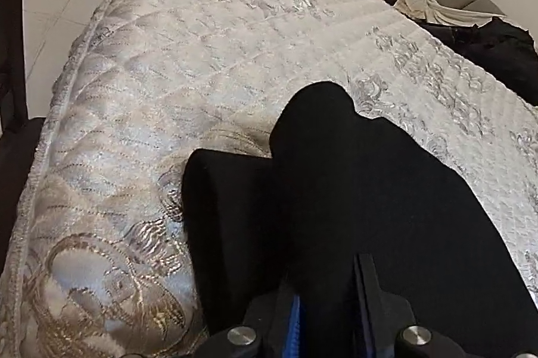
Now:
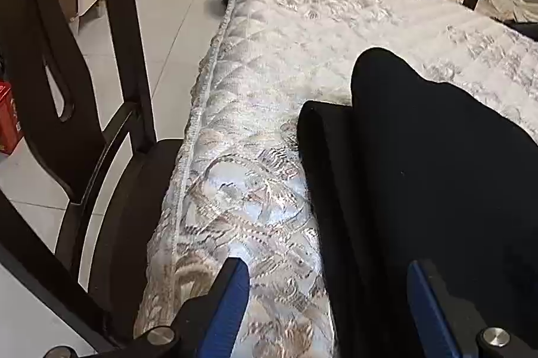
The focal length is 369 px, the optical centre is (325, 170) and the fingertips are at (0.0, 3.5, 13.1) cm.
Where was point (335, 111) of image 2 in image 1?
[238, 173]
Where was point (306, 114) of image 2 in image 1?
[195, 173]
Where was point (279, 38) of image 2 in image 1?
[175, 26]
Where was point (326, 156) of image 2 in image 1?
[218, 251]
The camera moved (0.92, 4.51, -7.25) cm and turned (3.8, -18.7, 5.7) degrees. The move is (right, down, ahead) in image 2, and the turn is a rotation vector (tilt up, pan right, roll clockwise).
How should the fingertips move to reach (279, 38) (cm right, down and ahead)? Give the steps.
In image 1: (175, 26)
Lens distortion: too large to triangulate
Estimated depth ≈ 30.7 cm
Right of the camera ≈ -4.0 cm
Down from the camera ≈ -11.5 cm
From the fingertips = (right, down, depth) - fingertips = (-4.0, -11.5, 30.7) - (0.0, 3.5, 13.1) = (-4.0, -15.0, 17.6) cm
Between the fingers? no
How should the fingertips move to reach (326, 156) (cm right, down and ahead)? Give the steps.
In image 1: (218, 251)
Lens distortion: small
Without the rotation = (218, 251) rotated by (-3.8, 18.7, -5.7) degrees = (350, 278)
Disparity in y = 278 - 156 = 122 px
Pixels from centre = 278 - 170 = 108 px
Depth = (focal length × move down - pixels from centre × move ahead) / disparity = (369 × 4.51 - 108 × (-7.25)) / 122 = (1664.19 - (-783)) / 122 = 2447.19 / 122 = 20.1 cm
Right of the camera = (x - centre x) × depth / focal length = (326 - 325) × 20.1 / 369 = 0.1 cm
Down from the camera = (y - centre y) × depth / focal length = (156 - 170) × 20.1 / 369 = -0.8 cm
From the fingertips = (right, down, depth) - fingertips = (0.1, -0.8, 20.1) - (0.0, 3.5, 13.1) = (0.1, -4.3, 7.0) cm
Between the fingers? no
